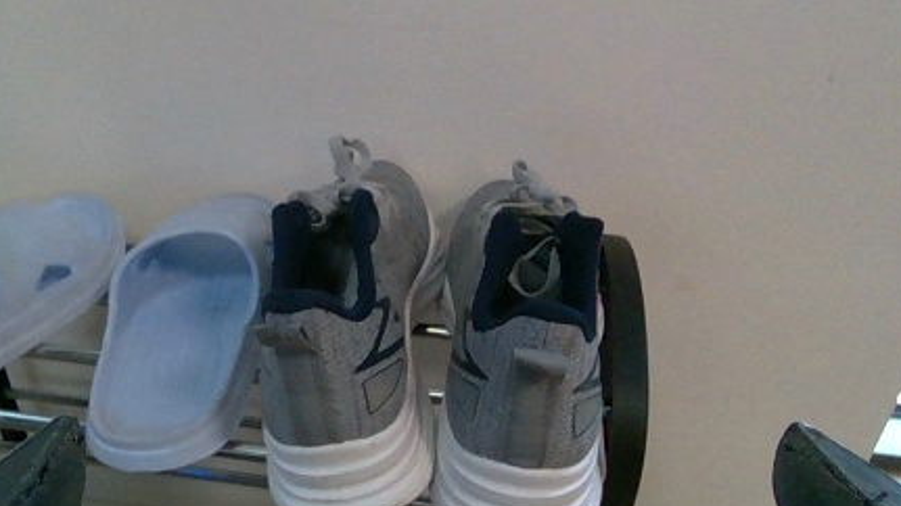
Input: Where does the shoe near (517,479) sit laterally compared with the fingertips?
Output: Right by 6.3 centimeters.
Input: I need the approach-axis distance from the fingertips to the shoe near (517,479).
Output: 20.6 centimeters.
